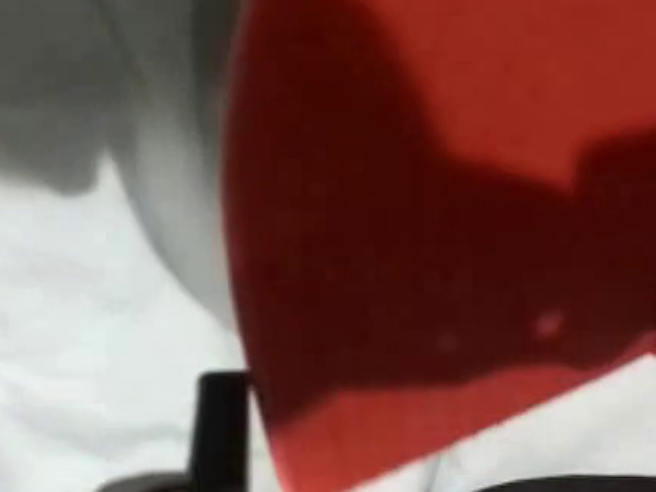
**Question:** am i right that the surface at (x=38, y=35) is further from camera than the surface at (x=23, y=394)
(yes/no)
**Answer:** No

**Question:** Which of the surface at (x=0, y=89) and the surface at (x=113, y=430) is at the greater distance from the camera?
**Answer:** surface at (x=113, y=430)

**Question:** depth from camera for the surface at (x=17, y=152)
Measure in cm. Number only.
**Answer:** 24.0

